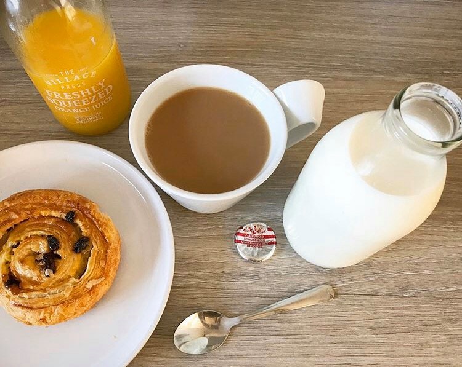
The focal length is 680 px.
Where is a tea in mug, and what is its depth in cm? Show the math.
Location: (207, 140)
Opposite edges: (146, 136), (268, 145)
Size in the image = √((268 − 146)² + (145 − 136)²) = 122 px
Real size ≈ 8.5 cm
Distance = focal length × real size / size in the image = 680 × 8.5 / 122 = 47.4 cm
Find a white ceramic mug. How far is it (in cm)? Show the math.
Location: (273, 106)
Opposite edges: (130, 141), (321, 106)
Size in the image = √((321 − 130)² + (141 − 106)²) = 194 px
Real size ≈ 13.3 cm
Distance = focal length × real size / size in the image = 680 × 13.3 / 194 = 46.6 cm
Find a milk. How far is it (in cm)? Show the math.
Location: (361, 192)
Opposite edges: (294, 248), (431, 133)
Size in the image = √((431 − 294)² + (248 − 133)²) = 179 px
Real size ≈ 10.9 cm
Distance = focal length × real size / size in the image = 680 × 10.9 / 179 = 41.4 cm
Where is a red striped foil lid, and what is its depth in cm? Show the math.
Location: (255, 241)
Opposite edges: (234, 235), (275, 248)
Size in the image = √((275 − 234)² + (248 − 235)²) = 43 px
Real size ≈ 3.2 cm
Distance = focal length × real size / size in the image = 680 × 3.2 / 43 = 50.6 cm
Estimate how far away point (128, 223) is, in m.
0.501
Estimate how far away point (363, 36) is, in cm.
59.2
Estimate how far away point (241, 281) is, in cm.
49.7
